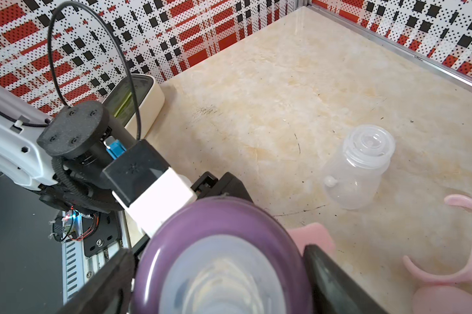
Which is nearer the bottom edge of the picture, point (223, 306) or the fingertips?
Point (223, 306)

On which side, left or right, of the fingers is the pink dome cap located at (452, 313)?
Right

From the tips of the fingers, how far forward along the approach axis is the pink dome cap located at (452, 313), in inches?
~3.0 in

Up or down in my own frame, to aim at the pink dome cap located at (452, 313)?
Down

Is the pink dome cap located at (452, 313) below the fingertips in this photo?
Yes

